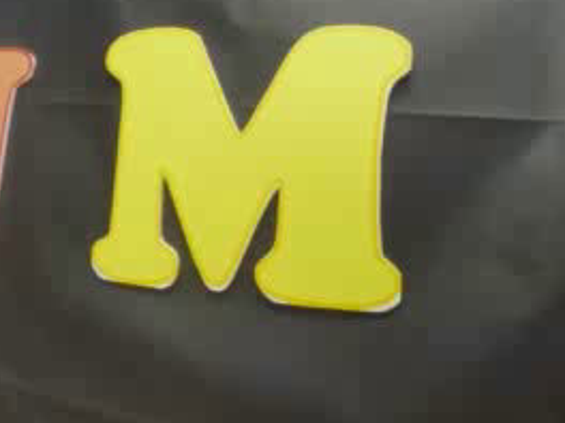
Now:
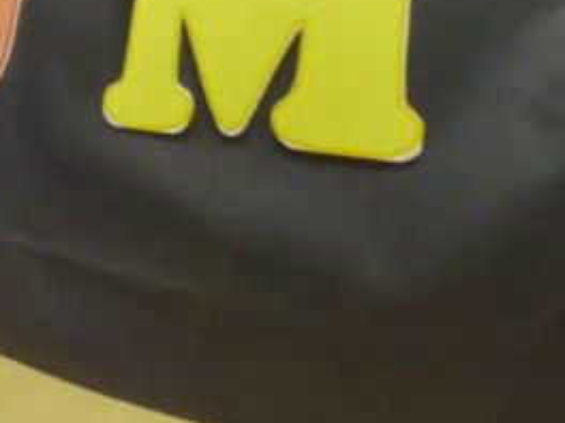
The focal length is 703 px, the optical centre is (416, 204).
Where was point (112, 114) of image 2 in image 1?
[101, 268]
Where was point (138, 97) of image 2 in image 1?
[125, 252]
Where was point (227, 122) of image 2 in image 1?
[213, 278]
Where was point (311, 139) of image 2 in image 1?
[295, 294]
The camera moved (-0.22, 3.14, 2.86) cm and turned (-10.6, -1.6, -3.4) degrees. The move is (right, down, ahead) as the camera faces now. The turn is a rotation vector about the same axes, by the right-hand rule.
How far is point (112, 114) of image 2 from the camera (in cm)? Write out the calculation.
In image 1: (101, 268)
Lens distortion: too large to triangulate
Depth by eye ≈ 72.0 cm
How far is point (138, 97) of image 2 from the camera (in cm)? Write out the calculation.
In image 1: (125, 252)
Lens distortion: too large to triangulate
Depth by eye ≈ 71.4 cm
